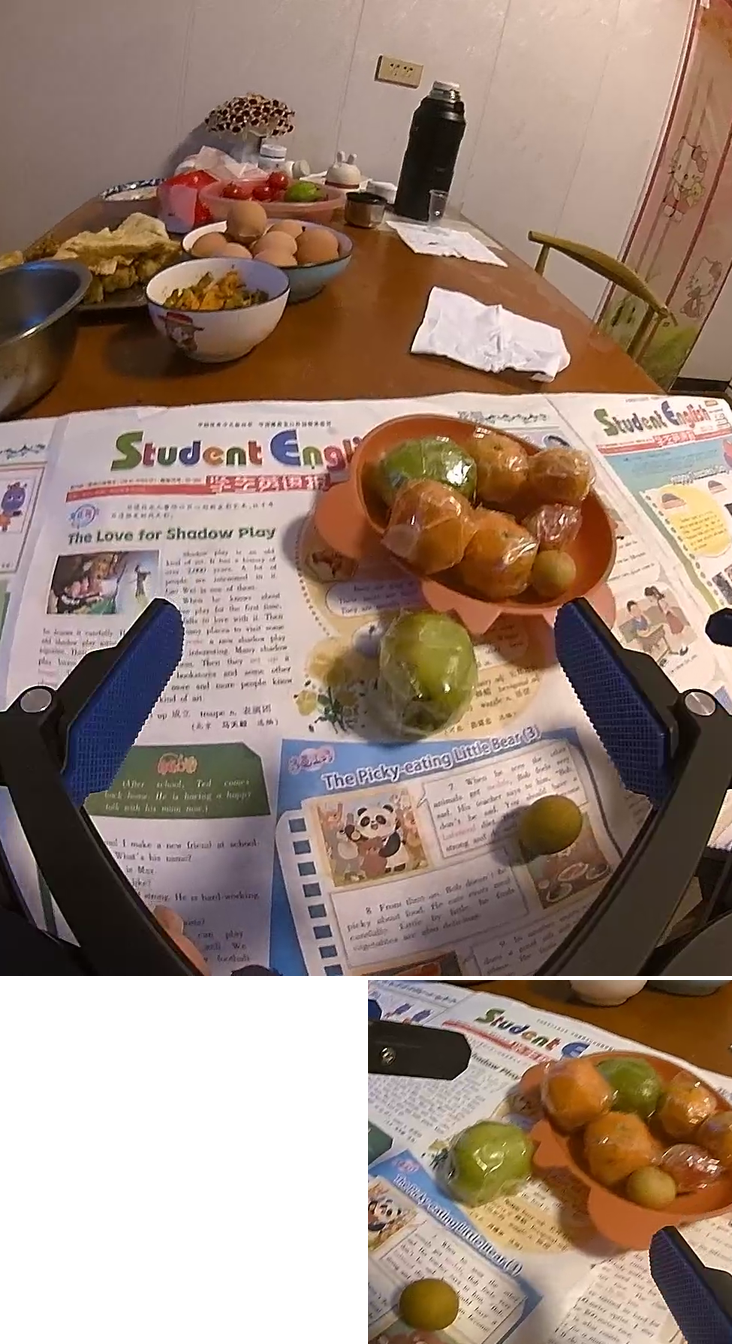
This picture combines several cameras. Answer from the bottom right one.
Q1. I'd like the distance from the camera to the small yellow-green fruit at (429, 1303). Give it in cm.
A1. 15.9

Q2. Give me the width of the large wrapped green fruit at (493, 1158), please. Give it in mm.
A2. 53

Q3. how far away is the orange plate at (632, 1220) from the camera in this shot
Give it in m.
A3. 0.176

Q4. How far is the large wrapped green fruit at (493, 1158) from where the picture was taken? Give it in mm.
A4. 201

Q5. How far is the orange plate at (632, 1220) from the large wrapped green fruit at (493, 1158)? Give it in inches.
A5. 3.0

